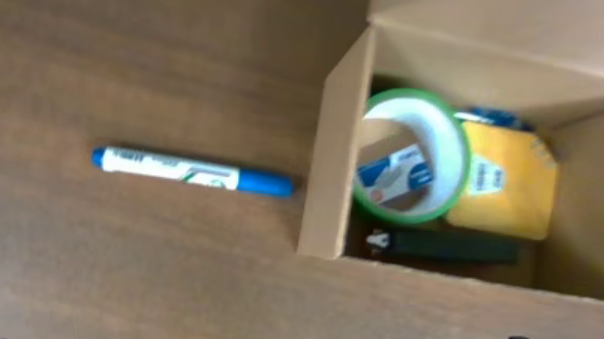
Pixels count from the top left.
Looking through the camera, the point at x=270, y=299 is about fourteen inches away.
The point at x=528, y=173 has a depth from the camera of fifteen inches.
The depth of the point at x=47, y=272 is thirteen inches.
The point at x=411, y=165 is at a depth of fourteen inches.
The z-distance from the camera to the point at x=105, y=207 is thirteen inches.
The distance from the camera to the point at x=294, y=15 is fifteen inches.
